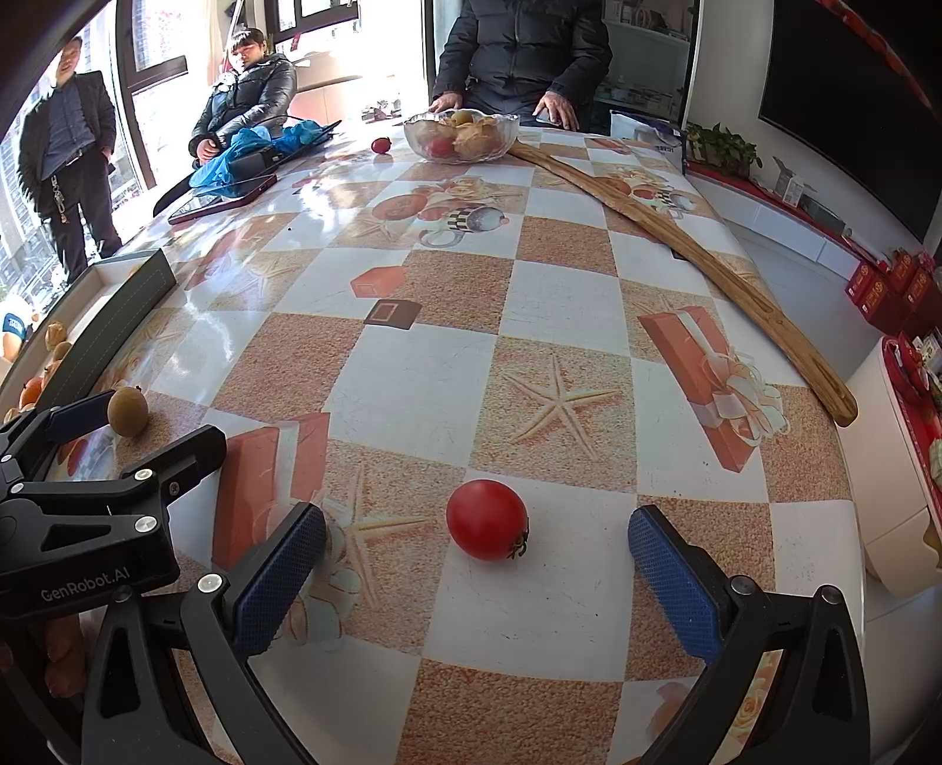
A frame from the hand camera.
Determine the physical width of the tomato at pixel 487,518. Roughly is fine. 1 inch
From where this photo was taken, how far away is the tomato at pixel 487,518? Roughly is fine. 4 inches
